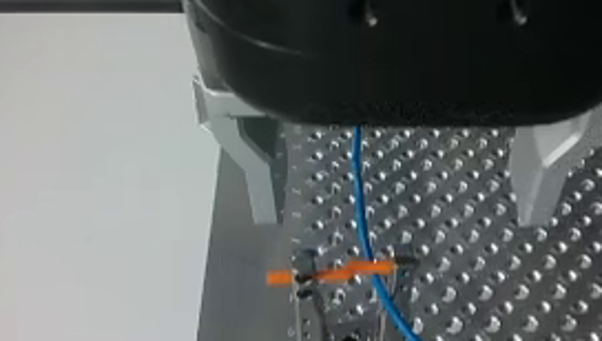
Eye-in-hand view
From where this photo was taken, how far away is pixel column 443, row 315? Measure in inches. 13.7 in.
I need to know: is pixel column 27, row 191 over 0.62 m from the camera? No.
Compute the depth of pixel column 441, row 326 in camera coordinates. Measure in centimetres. 34.4 cm.
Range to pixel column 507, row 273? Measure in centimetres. 36.5 cm.
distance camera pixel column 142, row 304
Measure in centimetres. 38.7 cm.
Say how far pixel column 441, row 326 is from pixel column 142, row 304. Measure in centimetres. 16.7 cm.
